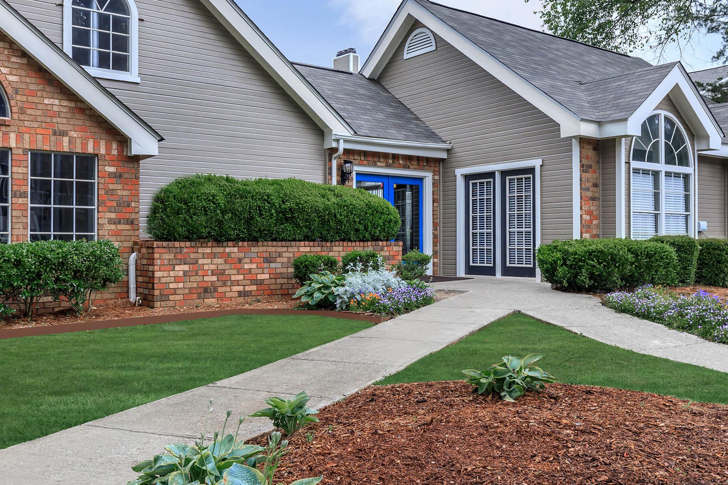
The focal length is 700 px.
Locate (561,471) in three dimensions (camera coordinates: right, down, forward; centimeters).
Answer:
(88, 102, 318)

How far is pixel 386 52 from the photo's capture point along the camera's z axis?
1842cm

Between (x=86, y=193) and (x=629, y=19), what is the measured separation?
83.4 feet

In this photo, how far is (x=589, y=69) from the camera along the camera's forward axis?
18.2 m

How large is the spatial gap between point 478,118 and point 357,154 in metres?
3.03

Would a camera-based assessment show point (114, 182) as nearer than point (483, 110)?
Yes

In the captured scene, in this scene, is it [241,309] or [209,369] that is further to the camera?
[241,309]

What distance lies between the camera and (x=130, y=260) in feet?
34.7

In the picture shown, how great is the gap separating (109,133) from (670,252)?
9.35 m

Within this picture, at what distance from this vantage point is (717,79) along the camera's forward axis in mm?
28739

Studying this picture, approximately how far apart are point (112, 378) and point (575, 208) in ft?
33.7

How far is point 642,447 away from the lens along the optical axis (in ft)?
11.4

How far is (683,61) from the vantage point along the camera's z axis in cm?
2861

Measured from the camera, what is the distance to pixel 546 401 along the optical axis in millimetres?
4444

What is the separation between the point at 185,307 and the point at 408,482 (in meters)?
7.89

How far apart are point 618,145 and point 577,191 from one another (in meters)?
1.19

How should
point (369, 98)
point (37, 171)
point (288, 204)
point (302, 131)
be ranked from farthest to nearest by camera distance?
point (369, 98) > point (302, 131) > point (288, 204) > point (37, 171)

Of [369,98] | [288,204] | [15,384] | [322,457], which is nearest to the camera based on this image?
[322,457]

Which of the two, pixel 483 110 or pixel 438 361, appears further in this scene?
pixel 483 110

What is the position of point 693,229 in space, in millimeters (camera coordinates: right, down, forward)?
(7238, -286, 15596)

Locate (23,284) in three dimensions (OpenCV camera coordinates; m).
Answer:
(-4.27, 0.53, 8.70)

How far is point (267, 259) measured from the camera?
1147cm

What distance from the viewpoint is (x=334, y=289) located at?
10.3 m
